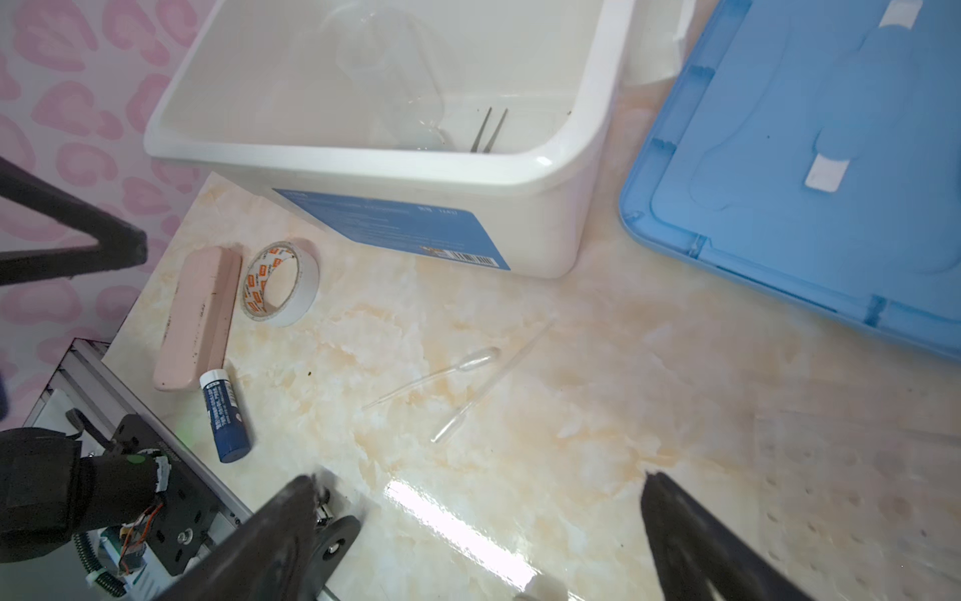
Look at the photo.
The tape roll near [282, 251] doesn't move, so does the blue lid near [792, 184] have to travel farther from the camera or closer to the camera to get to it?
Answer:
farther
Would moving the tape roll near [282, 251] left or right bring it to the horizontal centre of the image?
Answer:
right
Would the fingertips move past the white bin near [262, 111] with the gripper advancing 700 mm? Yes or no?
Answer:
yes
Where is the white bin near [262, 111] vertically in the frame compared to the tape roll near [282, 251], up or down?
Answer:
up
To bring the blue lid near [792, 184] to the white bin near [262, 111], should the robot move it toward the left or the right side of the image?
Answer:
left
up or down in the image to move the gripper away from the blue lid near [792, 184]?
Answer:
down
